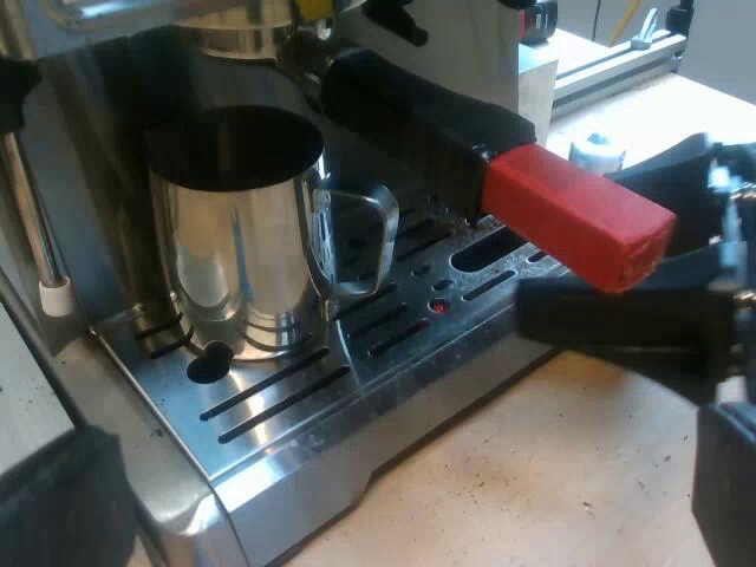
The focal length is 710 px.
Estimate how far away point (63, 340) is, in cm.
33.4
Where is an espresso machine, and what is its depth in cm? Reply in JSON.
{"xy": [255, 434], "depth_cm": 29.4}
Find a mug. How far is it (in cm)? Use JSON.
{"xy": [245, 191], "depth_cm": 27.1}
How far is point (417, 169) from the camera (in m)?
0.211
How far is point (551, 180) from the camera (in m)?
0.185
